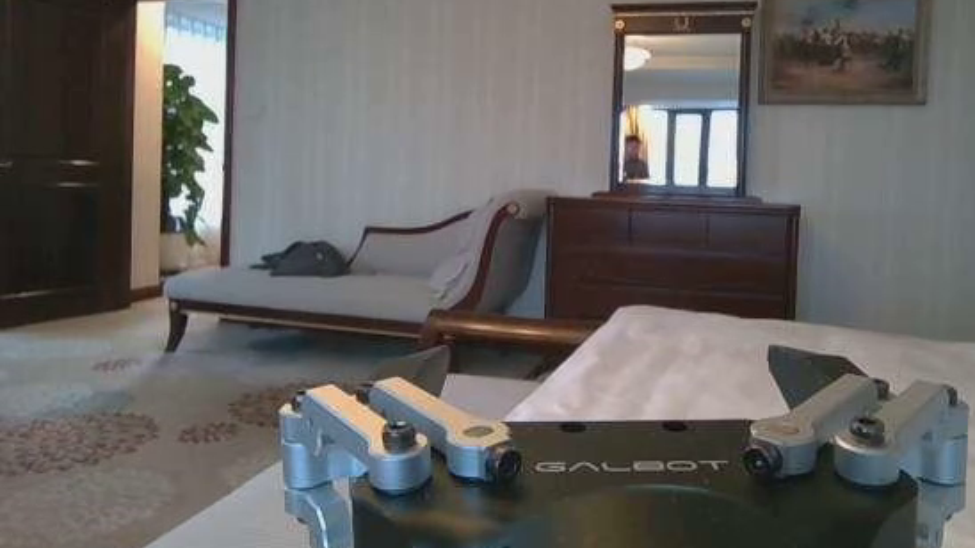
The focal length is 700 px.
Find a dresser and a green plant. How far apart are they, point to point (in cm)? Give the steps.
Dresser: pixel (694, 253), depth ≈ 310.0 cm
Green plant: pixel (187, 114), depth ≈ 493.9 cm
Offset in the image plane ≈ 336.4 cm
Depth offset = 493.9 - 310.0 = 183.9 cm
Straight-line distance = √(offset in the image plane² + depth offset²) = √(336.4² + 183.9²) = 383.4 cm
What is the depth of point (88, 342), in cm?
345.0
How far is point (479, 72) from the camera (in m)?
3.76
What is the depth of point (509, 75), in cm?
372.7
